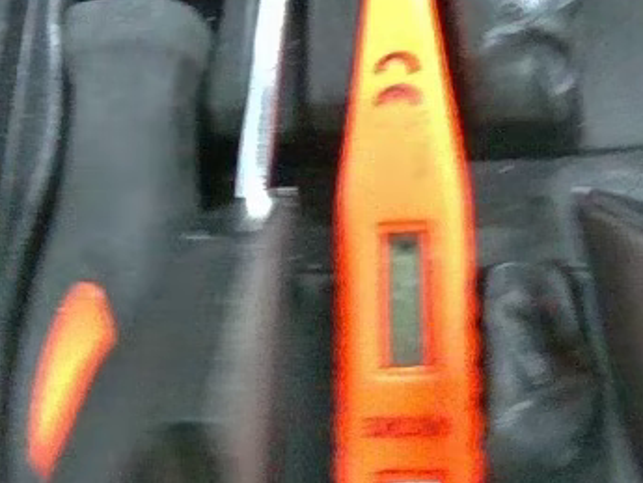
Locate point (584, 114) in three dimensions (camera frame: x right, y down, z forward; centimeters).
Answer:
(4.1, -2.0, 11.2)

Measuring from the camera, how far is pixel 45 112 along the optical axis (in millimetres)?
104

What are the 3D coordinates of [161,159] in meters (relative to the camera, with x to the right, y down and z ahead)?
(-0.021, -0.011, 0.099)

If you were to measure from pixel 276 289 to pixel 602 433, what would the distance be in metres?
0.05

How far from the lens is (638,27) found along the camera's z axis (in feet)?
0.38

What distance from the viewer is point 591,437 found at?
0.10 meters

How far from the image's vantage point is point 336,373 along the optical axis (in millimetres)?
102

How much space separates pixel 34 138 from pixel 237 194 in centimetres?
2.9

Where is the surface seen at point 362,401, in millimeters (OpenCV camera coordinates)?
(5, 20, 94)

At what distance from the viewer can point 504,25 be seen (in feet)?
0.33

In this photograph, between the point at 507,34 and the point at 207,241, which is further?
the point at 507,34

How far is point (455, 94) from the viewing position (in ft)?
0.34

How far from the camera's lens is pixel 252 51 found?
4.23 inches

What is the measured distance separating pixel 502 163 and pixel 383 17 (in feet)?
0.09

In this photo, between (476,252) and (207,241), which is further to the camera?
(476,252)

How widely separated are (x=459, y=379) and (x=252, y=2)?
2.44 inches

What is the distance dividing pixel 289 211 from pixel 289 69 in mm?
22

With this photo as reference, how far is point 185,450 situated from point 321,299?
47mm

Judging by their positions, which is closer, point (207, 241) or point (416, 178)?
point (207, 241)

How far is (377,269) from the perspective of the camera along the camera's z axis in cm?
9.8

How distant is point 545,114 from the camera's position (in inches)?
3.98
